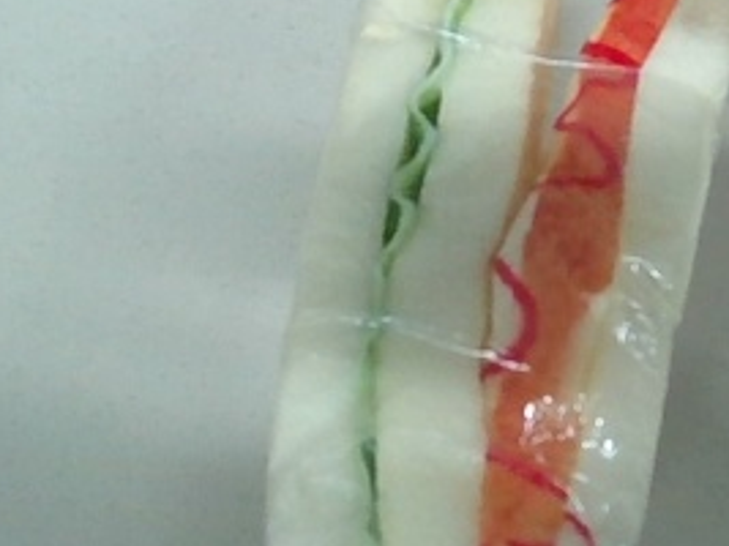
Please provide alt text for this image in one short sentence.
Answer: A close-up of a layered sandwich in clear wrapping against a plain background.
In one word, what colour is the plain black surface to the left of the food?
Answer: Grey
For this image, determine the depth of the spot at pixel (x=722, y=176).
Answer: 8.0 inches
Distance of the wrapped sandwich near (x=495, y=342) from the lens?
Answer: 4.6 inches
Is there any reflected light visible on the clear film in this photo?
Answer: Yes, bright reflections are visible on the clear film.
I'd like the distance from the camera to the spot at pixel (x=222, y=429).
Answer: 9.2 inches
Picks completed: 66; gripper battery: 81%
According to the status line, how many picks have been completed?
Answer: 66 picks
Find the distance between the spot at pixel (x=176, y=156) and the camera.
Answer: 8.7 inches
